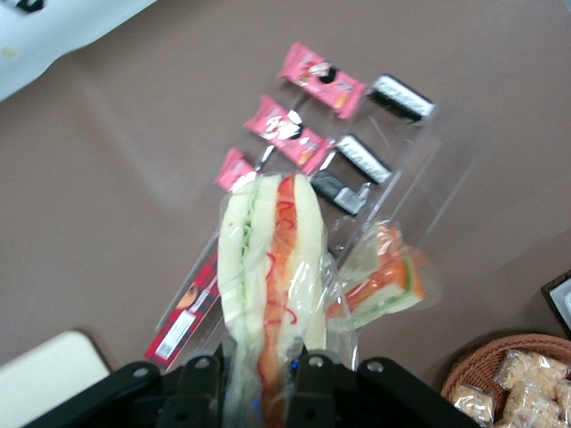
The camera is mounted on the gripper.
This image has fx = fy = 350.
How far from pixel [111, 44] is pixel [377, 50], in cm? Answer in a sentence. Answer: The direct distance between pixel [377, 50] and pixel [111, 44] works out to 44 cm.
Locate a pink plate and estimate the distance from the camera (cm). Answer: I can't tell, because I don't see any pink plate.
Compute the norm of the vector from pixel [308, 184] to the sandwich at [268, 285]. In cm, please. Answer in a sentence. Answer: The distance of pixel [308, 184] from the sandwich at [268, 285] is about 7 cm.
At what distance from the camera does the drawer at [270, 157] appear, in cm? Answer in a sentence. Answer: I don't see the drawer anywhere in the frame.
Hey, which is nearer the camera, pixel [290, 271] or pixel [155, 268]? Answer in a sentence. Answer: In the depth comparison of pixel [290, 271] and pixel [155, 268], the closer one is pixel [290, 271].
